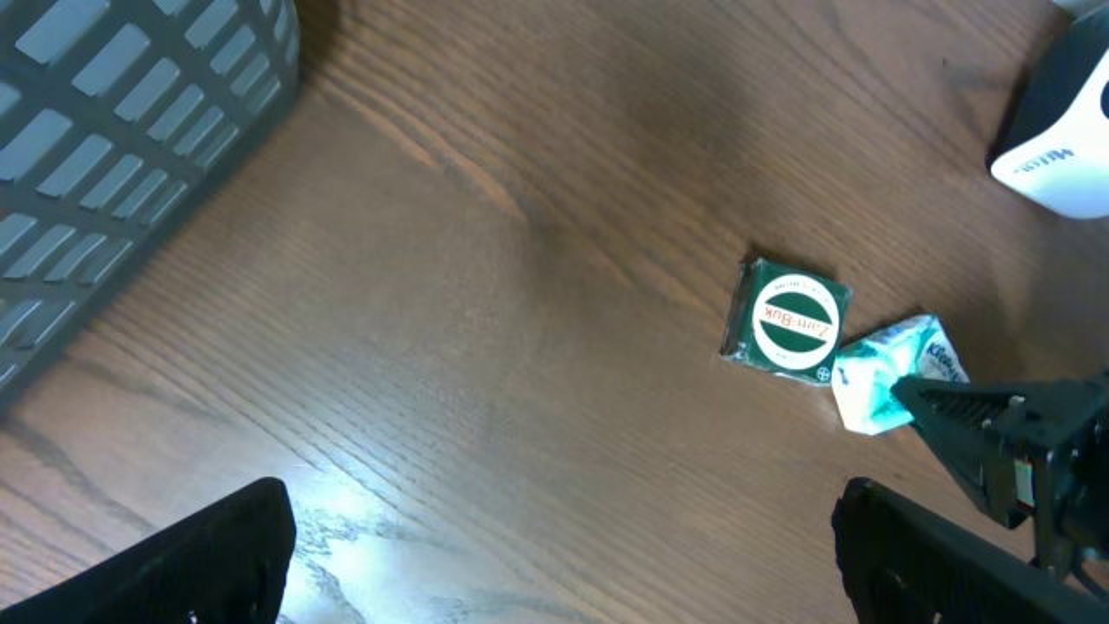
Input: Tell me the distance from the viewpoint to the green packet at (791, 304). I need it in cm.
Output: The green packet at (791, 304) sits about 33.2 cm away.
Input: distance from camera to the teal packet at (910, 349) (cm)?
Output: Estimated at 33.7 cm.
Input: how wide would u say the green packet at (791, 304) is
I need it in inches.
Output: About 2.5 in, judging by the image.
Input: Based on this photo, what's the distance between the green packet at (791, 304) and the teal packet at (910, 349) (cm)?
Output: Just about 8.0 cm.
